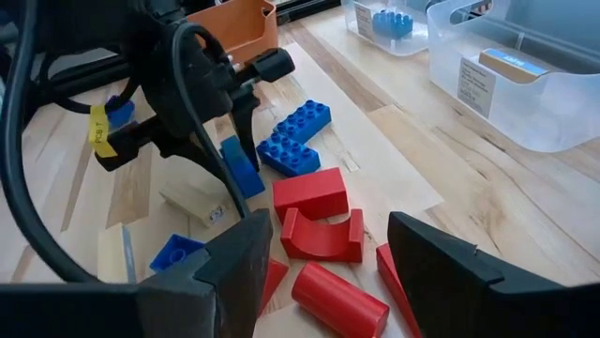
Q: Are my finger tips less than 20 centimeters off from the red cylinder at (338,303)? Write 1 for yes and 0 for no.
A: 1
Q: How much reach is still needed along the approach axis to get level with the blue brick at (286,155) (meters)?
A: 0.20 meters
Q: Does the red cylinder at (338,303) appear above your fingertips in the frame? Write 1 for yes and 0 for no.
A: 0
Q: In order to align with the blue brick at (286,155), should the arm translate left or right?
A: left
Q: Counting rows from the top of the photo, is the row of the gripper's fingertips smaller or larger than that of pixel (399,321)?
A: smaller
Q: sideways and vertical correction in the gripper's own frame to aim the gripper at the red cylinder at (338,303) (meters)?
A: right: 0.01 meters; down: 0.09 meters
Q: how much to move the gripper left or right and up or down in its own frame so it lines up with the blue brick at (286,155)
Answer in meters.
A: left: 0.03 meters; down: 0.04 meters
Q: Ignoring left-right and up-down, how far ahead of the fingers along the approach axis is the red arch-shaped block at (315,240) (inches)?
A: 4 inches
